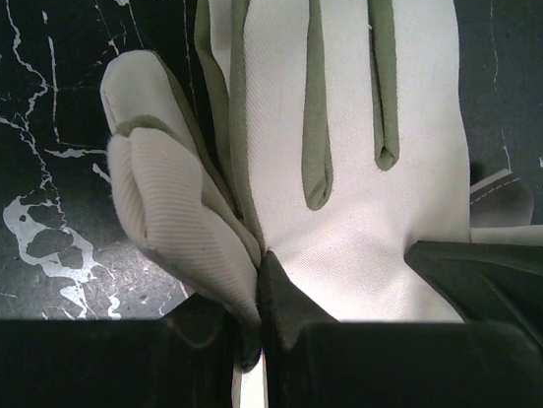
The distance from the camera to point (x=435, y=247) comes out to 0.17 m.
The camera's distance to point (x=535, y=119) is greater than its distance to point (x=188, y=268) by 0.14 m.
distance from point (x=292, y=247) to point (x=449, y=34) is roughly 0.10 m
Point (x=46, y=199) lies at roughly 0.14 m from the camera.
The range from the camera to point (x=292, y=247) is 0.16 m.
In this image, the depth of point (x=449, y=34) is roughly 0.15 m.
Point (x=341, y=34) sits 0.14 m from the camera.
